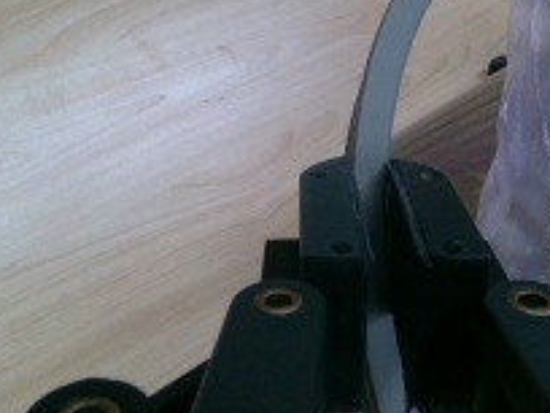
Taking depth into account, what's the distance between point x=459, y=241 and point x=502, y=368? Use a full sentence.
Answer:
The distance from point x=459, y=241 to point x=502, y=368 is 0.7 in.
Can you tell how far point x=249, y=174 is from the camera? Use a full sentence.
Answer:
The distance between the lens and point x=249, y=174 is 16.2 in.
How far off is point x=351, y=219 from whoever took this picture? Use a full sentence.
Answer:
Seen from the camera, point x=351, y=219 lies at a depth of 3.4 in.
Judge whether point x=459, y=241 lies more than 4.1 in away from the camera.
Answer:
No
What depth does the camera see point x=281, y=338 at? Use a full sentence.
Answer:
The camera's distance to point x=281, y=338 comes out to 2.6 in.
